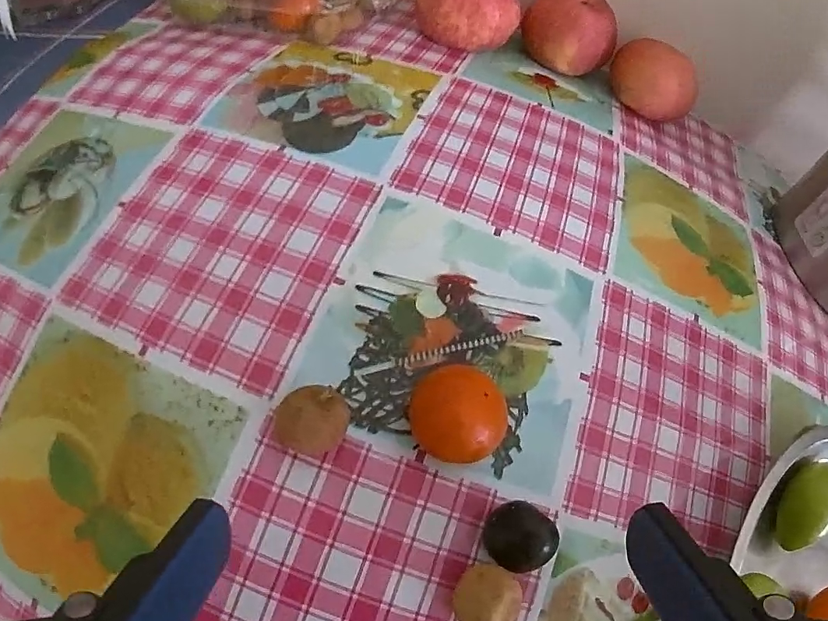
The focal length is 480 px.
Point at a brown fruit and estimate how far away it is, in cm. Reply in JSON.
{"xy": [311, 421], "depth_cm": 15.8}
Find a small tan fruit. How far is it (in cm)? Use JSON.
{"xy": [488, 600], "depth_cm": 14.5}
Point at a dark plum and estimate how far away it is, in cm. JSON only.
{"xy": [522, 536], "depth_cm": 15.5}
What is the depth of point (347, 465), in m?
0.176
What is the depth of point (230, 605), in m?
0.146
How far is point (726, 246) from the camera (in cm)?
26.9
